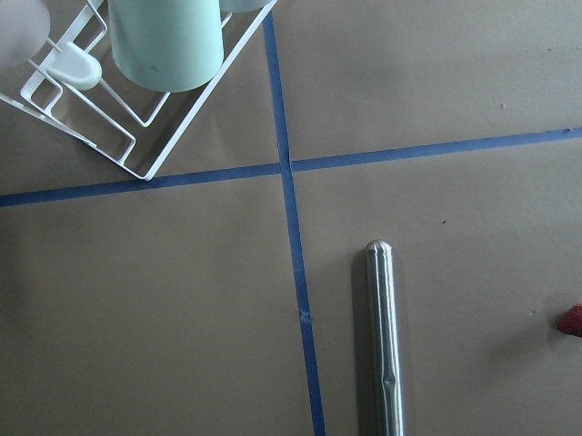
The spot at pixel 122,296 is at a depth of 0.365 m.
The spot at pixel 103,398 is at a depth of 0.361 m.
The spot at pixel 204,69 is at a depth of 0.278 m.
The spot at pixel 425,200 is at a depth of 0.380 m.
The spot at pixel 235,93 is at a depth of 0.376 m.
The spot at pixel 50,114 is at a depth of 0.362 m.
